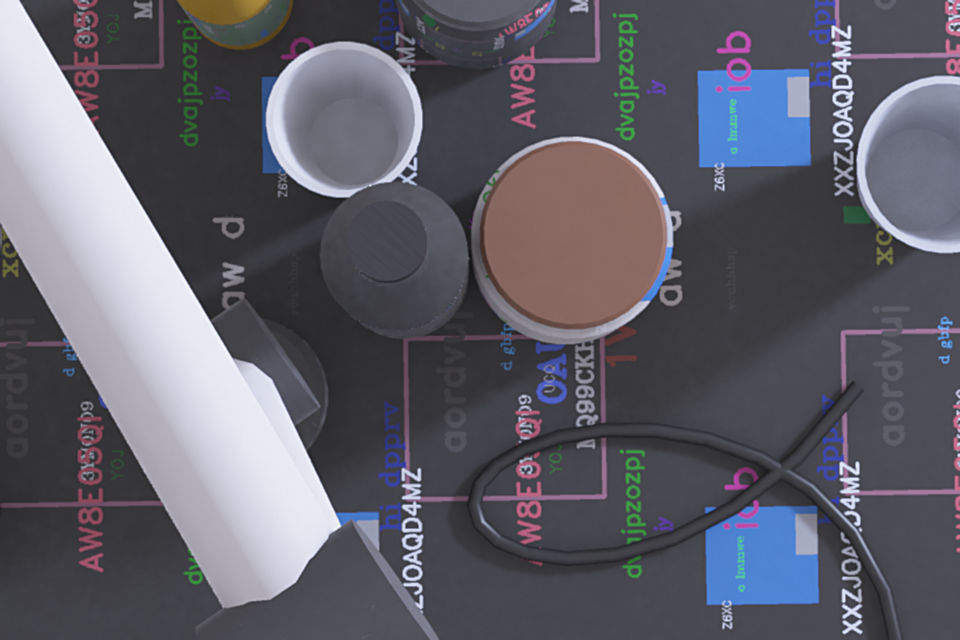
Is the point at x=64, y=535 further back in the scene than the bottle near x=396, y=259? yes
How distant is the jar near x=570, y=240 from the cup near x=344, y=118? Close to 0.16 m.
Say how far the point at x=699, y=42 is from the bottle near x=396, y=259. ~0.29 m
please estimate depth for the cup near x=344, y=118 Roughly 1.31 m.
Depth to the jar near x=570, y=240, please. I'd estimate 1.19 m.
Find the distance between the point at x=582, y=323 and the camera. 1.19 m or so.
